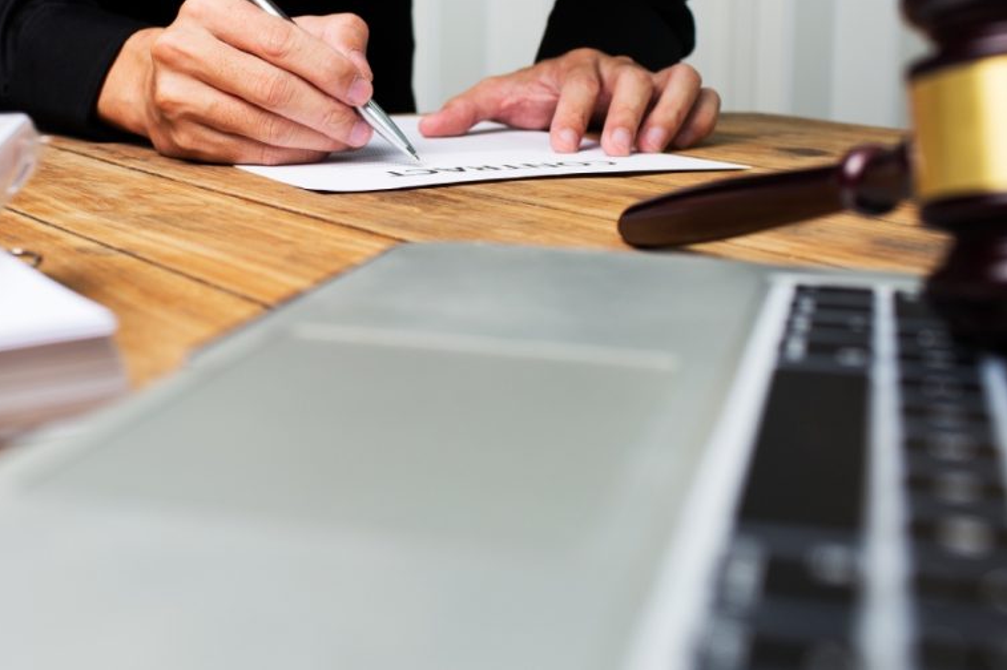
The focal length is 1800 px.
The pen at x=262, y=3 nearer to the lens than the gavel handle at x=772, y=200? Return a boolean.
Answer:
false
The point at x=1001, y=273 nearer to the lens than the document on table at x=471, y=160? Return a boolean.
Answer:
true
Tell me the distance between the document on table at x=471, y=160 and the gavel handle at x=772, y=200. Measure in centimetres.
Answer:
27.9
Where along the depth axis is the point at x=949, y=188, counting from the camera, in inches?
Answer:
20.4
